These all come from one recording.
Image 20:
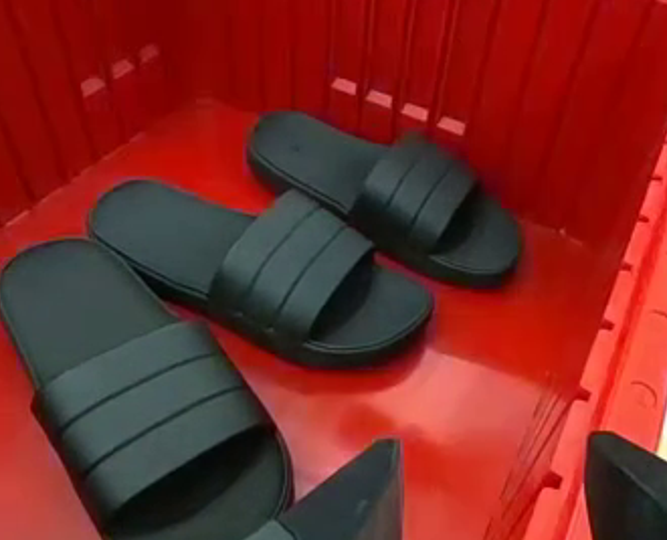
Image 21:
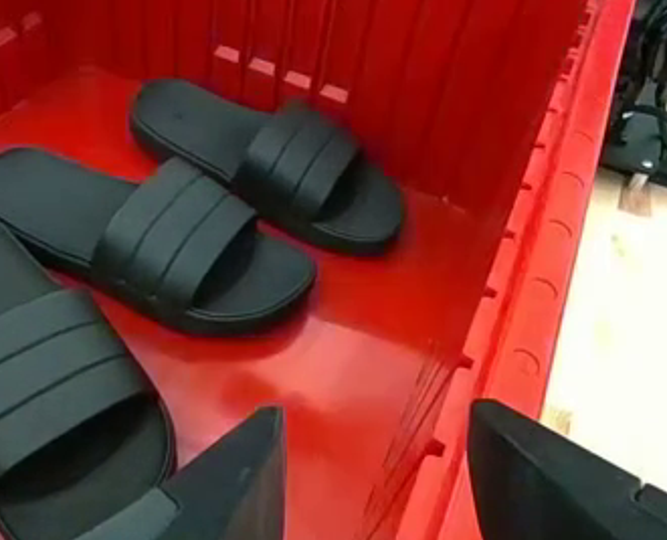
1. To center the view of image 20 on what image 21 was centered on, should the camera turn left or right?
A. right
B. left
A. right
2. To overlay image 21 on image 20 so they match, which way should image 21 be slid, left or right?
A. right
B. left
A. right
